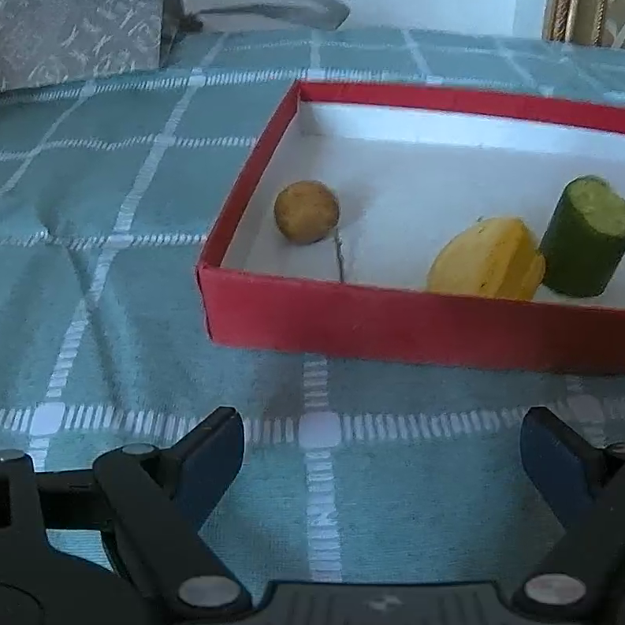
Does a tool sliding straight from the cucumber chunk to the small brown fruit seen at 307,211 move toward the image's right edge?
Answer:
no
If I flick the cucumber chunk sideways toward whichever left-or-right border of the image is closest, does it go right or left?
Answer:
right
